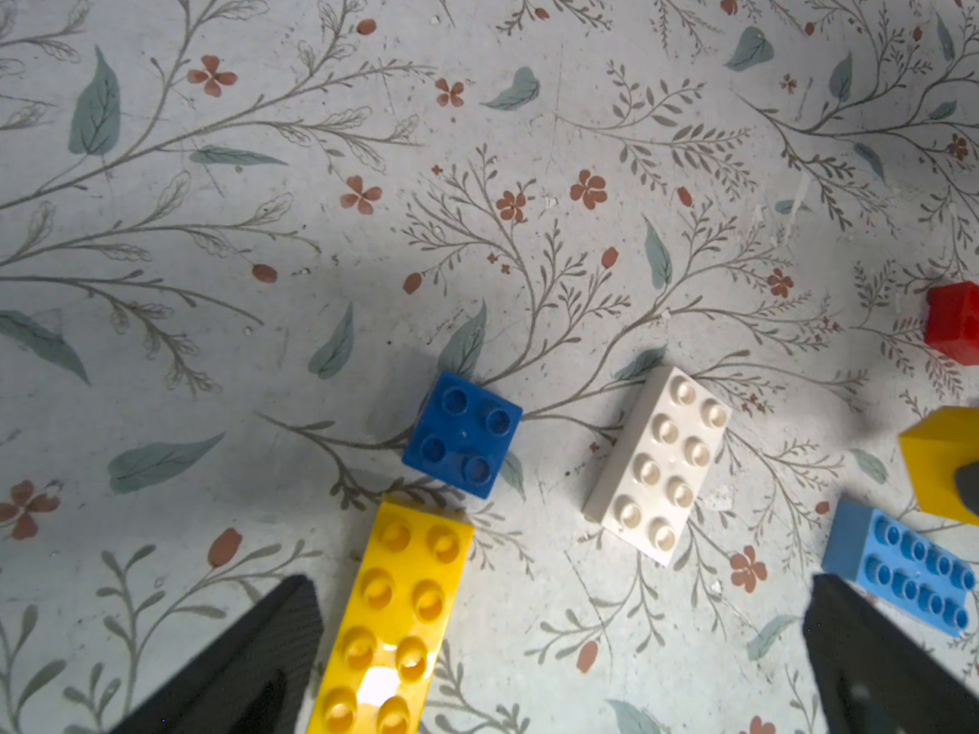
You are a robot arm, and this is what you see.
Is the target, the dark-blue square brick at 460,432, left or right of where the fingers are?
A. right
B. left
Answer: B
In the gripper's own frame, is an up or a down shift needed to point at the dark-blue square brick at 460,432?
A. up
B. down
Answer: B
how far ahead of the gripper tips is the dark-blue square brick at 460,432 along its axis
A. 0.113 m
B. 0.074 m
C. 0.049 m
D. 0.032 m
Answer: B
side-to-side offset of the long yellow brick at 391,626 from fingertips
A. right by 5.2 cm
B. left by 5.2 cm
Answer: B
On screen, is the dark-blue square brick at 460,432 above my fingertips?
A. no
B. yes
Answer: B
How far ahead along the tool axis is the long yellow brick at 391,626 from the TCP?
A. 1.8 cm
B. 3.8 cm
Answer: B
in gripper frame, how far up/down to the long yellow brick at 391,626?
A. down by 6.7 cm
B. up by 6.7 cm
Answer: A
